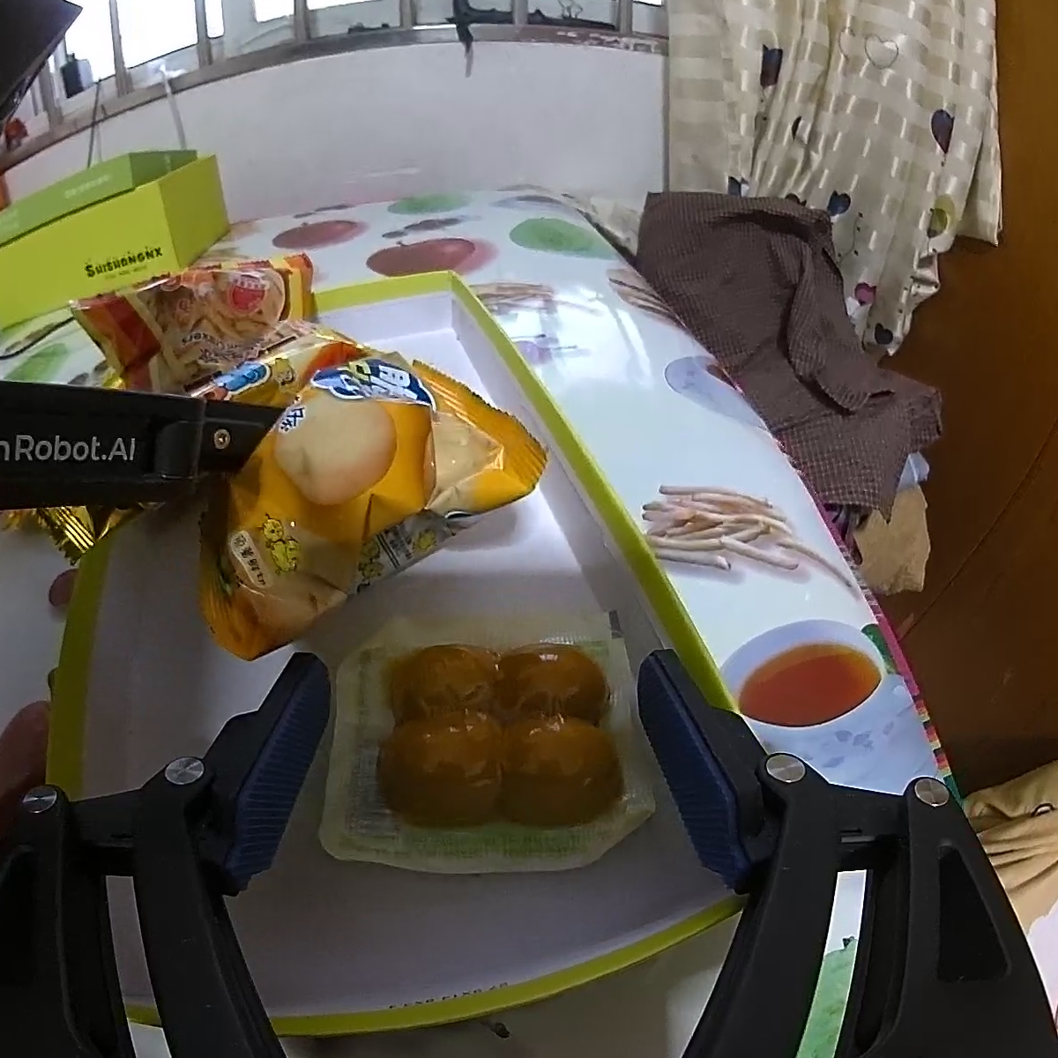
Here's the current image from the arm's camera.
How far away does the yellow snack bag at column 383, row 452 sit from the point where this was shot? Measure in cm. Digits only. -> 11.8
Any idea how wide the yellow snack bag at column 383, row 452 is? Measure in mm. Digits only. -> 47
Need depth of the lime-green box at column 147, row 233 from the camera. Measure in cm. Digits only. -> 37.4
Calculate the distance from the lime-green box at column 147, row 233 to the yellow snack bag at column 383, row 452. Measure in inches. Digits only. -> 17.7
